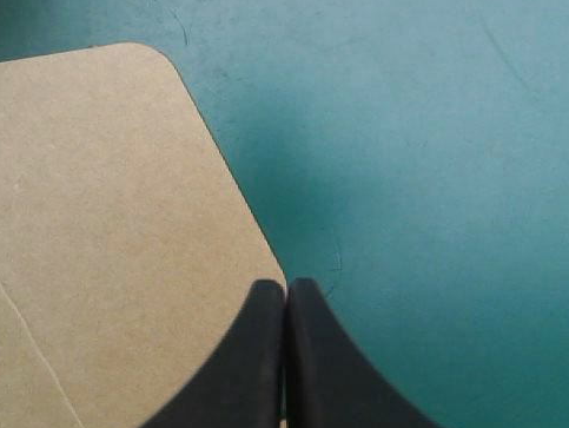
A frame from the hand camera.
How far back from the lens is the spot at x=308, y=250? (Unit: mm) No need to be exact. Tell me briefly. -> Looks like 234 mm.
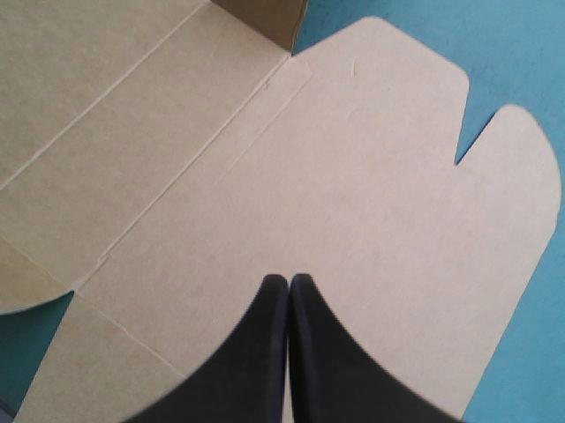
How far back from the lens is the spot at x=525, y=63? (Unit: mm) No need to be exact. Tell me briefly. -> Looks like 448 mm.
